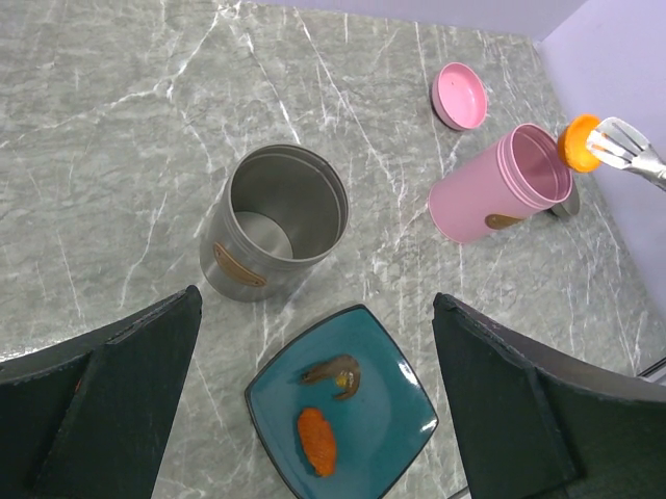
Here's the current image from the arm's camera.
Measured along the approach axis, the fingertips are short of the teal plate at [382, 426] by 57mm.
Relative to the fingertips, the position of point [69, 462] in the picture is lower.
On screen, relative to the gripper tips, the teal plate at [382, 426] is lower.
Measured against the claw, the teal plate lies right.
